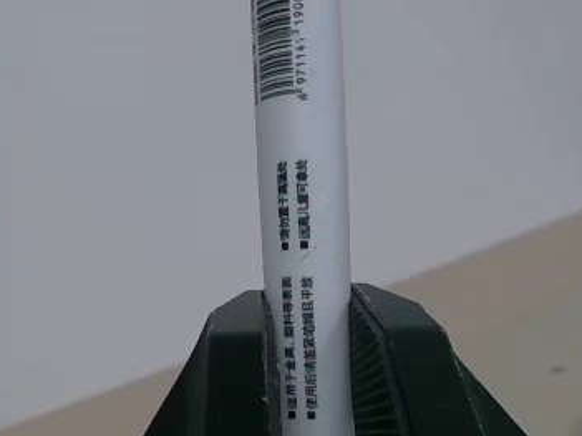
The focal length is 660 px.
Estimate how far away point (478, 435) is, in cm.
6.4
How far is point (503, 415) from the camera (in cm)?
6.7
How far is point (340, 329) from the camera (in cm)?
9.0
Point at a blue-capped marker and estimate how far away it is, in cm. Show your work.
Pixel: (300, 111)
Opposite edges: (263, 253), (349, 249)
Size in the image = √((349 - 263)² + (253 - 249)²) = 86 px
True size ≈ 1.2 cm
Distance from the camera = focal length · true size / size in the image = 660 · 1.2 / 86 = 9.2 cm
